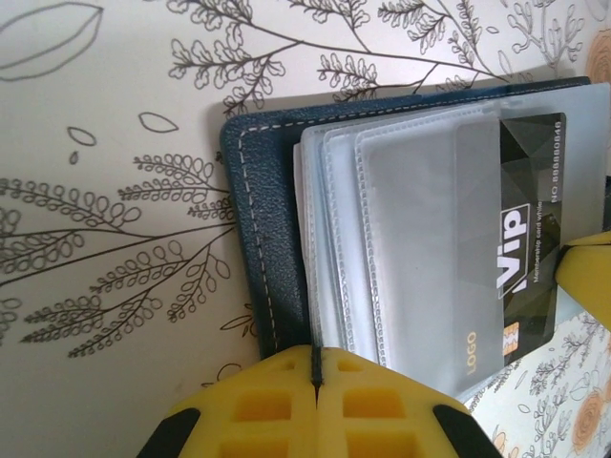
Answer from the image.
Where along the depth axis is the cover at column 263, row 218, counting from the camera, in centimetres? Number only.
8.1
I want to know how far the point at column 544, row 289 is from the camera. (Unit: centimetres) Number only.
13.7
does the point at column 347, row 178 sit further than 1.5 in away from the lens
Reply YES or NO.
YES
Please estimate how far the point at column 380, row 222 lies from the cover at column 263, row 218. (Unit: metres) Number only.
0.029
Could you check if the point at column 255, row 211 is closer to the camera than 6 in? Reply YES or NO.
YES
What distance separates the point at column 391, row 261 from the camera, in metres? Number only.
0.094
